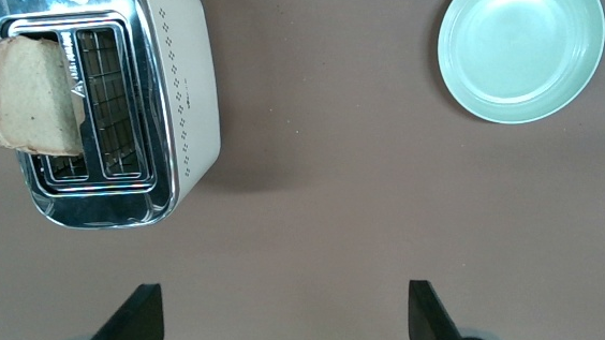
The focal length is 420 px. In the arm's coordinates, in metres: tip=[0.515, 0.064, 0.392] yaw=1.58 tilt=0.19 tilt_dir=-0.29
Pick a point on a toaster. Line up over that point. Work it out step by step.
Toaster: at (129, 28)
Where the gripper would land: (323, 99)
Gap right in the image ≈ -0.161 m
Gap up in the image ≈ 0.099 m
Image right, in the arm's axes = (cos(yaw), sin(yaw)) = (cos(1.58), sin(1.58)) = (-0.009, 1.000)
Image up, in the arm's axes = (-sin(yaw), cos(yaw)) = (-1.000, -0.009)
Move = gap right * image right + gap up * image up = -0.161 * (-0.009, 1.000) + 0.099 * (-1.000, -0.009) = (-0.098, -0.162) m
Goal = tip + move = (0.515, 0.064) + (-0.098, -0.162) = (0.417, -0.098) m
Distance to move = sqrt((-0.098)^2 + (-0.162)^2) = 0.189 m
Lined up before the move (within 0.02 m)? 0.189 >= 0.02, so no
